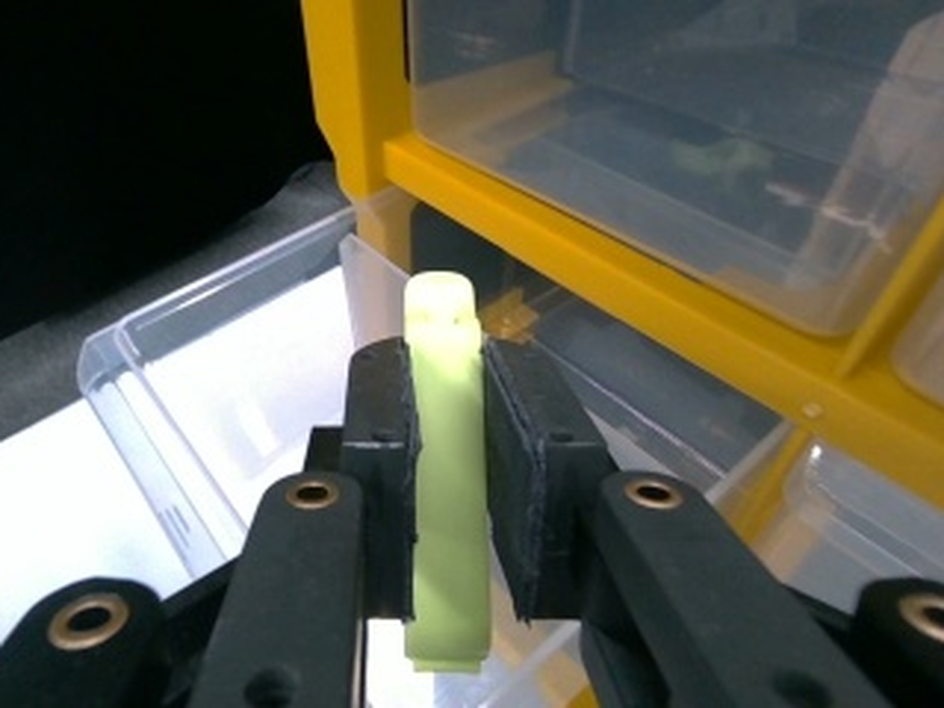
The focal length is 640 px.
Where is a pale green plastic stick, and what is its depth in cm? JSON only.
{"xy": [449, 626], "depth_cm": 8.8}
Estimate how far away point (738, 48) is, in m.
0.102
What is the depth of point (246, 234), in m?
1.555
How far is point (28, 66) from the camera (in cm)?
103.8
